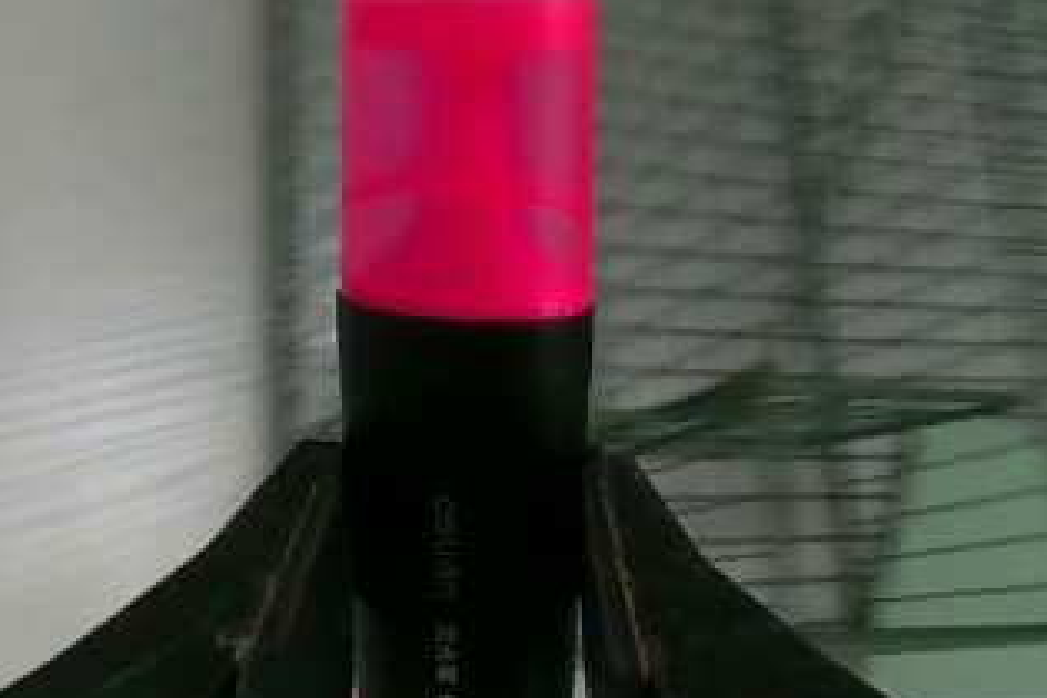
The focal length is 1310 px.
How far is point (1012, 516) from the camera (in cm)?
42.3
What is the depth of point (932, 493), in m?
0.412
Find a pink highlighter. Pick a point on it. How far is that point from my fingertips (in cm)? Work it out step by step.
Where the fingertips would meet: at (486, 476), depth ≈ 14.9 cm
Pink highlighter: at (466, 307), depth ≈ 12.4 cm
Forward = object depth - fingertip depth = 12.4 - 14.9 = -2.5 cm
Right of the fingertips ≈ -0.1 cm
Down from the fingertips ≈ -1.9 cm
Total distance = √(forward² + right² + down²) = √((-2.5)² + (-0.1)² + (-1.9)²) = 3.1 cm
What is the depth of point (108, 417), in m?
0.317
